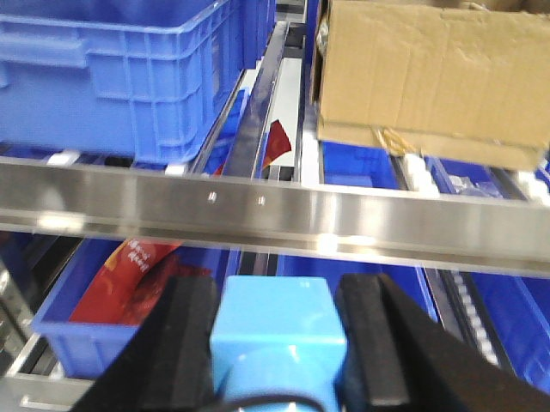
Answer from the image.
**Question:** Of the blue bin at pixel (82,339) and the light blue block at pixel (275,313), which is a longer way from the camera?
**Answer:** The blue bin is further away.

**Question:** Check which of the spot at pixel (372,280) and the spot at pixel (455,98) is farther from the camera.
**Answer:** Looks like the spot at pixel (455,98).

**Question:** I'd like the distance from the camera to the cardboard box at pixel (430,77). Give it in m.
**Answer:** Looks like 0.526 m.

